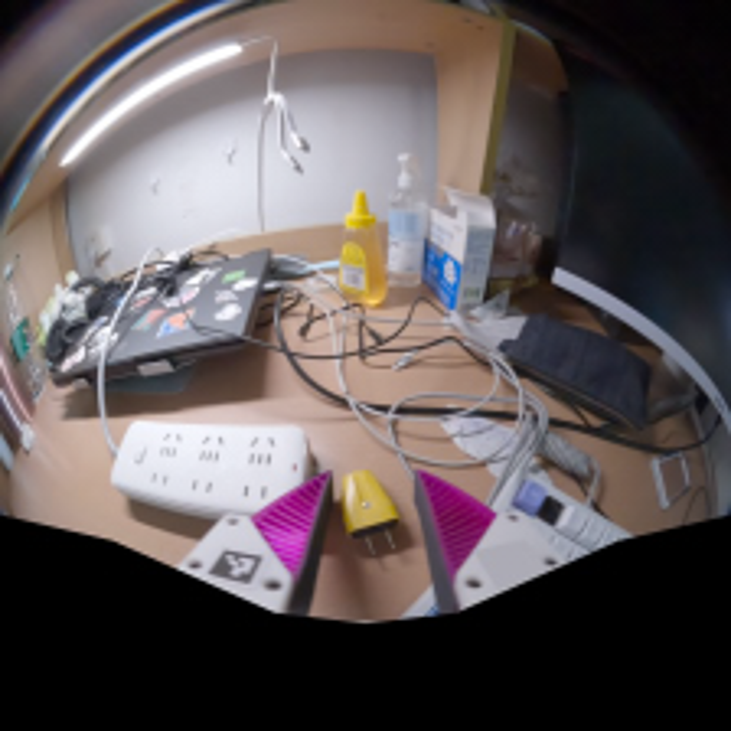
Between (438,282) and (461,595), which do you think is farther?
(438,282)

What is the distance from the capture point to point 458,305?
1.141 ft

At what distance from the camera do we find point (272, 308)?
1.246 feet

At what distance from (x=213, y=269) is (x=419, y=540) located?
42.3cm

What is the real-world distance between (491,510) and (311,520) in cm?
7.5

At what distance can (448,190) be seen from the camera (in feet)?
1.084

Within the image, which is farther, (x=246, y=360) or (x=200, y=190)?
(x=200, y=190)

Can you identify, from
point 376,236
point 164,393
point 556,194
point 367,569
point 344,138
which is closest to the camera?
point 367,569

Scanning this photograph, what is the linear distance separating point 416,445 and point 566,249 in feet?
0.786

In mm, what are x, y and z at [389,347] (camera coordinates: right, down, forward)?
(26, -19, 313)

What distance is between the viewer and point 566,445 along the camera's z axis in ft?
0.589

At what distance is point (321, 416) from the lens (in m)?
0.243

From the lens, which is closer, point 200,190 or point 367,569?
point 367,569

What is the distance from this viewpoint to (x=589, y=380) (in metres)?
0.220

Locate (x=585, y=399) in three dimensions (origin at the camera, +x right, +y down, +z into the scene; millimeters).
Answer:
(221, 35, 222)

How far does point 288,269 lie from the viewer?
0.435 meters

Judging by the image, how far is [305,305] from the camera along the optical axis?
1.257 feet

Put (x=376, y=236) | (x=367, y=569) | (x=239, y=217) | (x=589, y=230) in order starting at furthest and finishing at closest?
1. (x=239, y=217)
2. (x=376, y=236)
3. (x=589, y=230)
4. (x=367, y=569)

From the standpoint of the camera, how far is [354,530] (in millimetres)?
152

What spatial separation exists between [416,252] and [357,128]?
1.159 feet

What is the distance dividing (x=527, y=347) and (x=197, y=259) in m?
0.533

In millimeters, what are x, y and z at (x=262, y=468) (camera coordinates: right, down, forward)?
(-68, 68, 171)

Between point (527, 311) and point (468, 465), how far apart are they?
0.281 m
